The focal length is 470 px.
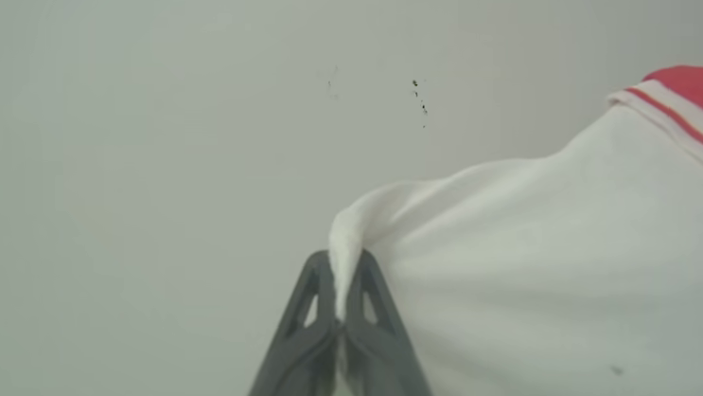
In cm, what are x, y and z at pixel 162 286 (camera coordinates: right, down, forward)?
(-19.8, 9.3, 48.7)

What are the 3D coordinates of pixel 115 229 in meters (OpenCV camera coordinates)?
(-0.241, 0.033, 0.479)

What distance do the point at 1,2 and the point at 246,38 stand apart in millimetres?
240

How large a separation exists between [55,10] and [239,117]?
0.20 meters

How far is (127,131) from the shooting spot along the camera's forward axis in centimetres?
47.5

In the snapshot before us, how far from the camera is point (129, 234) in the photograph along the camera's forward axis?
480mm

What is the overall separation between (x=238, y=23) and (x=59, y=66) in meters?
0.18

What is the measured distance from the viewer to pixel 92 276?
479mm

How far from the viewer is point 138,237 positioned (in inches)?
18.93

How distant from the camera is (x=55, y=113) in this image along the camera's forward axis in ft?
1.53

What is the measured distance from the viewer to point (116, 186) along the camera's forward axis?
1.566 feet

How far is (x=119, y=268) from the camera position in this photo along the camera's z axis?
481 mm

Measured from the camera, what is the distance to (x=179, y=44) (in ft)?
1.54

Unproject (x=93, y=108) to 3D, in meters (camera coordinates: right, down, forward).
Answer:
(-0.256, -0.089, 0.470)

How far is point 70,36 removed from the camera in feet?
1.53

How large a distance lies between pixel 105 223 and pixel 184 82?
6.47 inches
